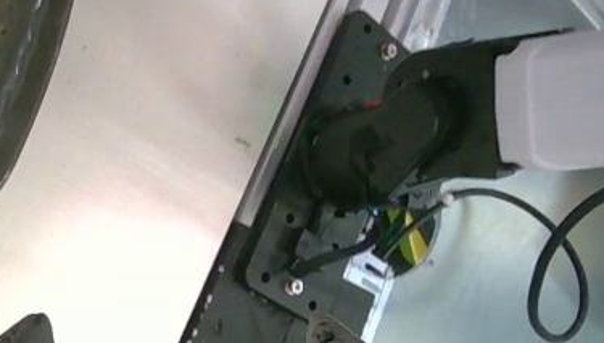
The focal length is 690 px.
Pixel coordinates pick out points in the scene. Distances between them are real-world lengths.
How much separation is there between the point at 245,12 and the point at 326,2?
67 mm

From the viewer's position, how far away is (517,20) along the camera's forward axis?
1.948 feet

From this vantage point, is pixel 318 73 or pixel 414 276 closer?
pixel 318 73

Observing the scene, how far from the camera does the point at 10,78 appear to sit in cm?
26.6

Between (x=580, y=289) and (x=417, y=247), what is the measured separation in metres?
0.199

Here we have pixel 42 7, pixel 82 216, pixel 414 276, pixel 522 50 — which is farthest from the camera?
pixel 414 276

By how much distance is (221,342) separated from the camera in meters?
0.399

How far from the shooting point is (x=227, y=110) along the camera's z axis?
41.8 cm

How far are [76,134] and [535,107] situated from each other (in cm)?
21.9

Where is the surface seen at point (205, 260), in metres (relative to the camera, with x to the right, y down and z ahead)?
(-0.057, 0.052, 0.399)

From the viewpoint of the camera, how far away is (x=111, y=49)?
0.374m

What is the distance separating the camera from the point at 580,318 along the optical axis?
620 millimetres

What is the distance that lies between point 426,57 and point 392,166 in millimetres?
56

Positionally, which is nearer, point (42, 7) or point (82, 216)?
point (42, 7)

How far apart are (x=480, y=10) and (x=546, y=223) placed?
0.177m

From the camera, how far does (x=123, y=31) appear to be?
0.379m

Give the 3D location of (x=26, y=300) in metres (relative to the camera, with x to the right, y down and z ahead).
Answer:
(-0.139, 0.065, 0.330)

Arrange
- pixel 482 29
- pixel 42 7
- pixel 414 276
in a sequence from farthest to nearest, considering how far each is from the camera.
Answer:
pixel 482 29, pixel 414 276, pixel 42 7

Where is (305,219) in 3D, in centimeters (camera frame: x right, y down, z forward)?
(0.0, 3.1, 43.7)

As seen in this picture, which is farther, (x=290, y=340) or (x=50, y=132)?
(x=290, y=340)

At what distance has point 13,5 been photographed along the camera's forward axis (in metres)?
0.271

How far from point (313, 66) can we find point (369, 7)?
67 mm

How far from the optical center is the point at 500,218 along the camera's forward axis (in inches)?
22.25
